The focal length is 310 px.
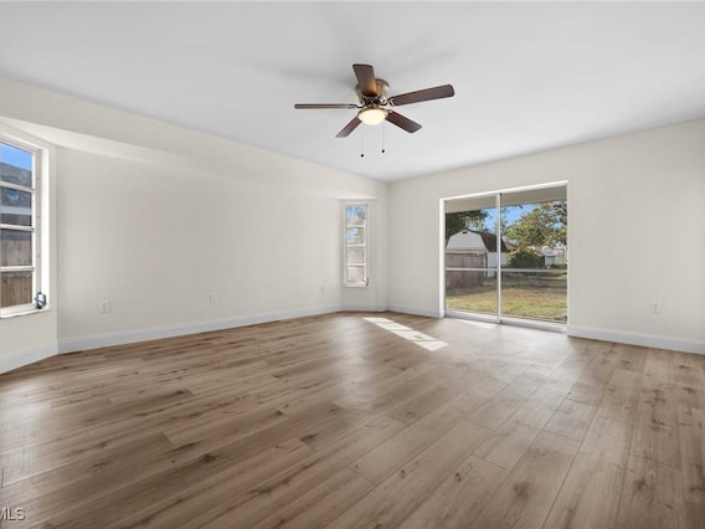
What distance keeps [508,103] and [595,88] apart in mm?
719

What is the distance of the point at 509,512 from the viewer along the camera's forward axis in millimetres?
1336

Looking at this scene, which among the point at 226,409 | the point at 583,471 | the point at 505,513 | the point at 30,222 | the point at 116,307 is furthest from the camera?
the point at 116,307

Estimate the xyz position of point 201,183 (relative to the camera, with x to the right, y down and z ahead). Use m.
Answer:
(-2.26, -1.21, 4.51)

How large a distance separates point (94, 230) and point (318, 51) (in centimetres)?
335

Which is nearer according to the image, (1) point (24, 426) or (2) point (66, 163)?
(1) point (24, 426)

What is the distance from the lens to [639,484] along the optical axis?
1.54 meters

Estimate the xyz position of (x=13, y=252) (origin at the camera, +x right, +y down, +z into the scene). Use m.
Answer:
(-3.52, -0.12, 3.03)

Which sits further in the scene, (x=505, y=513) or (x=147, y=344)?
(x=147, y=344)

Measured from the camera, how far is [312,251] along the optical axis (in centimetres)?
612

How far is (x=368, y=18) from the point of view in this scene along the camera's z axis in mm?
2098

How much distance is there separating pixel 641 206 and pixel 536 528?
447 cm

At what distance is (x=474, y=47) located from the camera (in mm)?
2424

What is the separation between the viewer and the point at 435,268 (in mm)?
6085

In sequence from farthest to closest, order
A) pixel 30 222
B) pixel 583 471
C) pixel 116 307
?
pixel 116 307 → pixel 30 222 → pixel 583 471

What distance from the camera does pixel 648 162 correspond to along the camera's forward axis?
4.08m

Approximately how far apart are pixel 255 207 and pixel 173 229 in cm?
136

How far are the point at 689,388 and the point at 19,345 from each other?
6.19 meters

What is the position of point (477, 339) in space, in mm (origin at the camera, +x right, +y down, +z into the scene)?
(1655, 1007, 4271)

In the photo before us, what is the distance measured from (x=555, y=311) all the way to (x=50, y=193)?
24.2ft

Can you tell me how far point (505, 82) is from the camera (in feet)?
9.53

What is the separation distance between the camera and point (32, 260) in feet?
10.6

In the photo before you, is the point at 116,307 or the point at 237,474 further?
the point at 116,307
